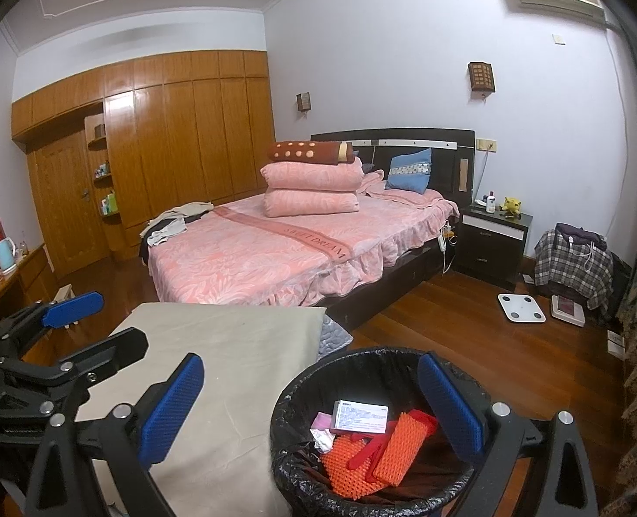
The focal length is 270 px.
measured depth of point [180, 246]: 4.4 feet
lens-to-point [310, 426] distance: 1.4 feet
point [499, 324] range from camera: 3.9 feet
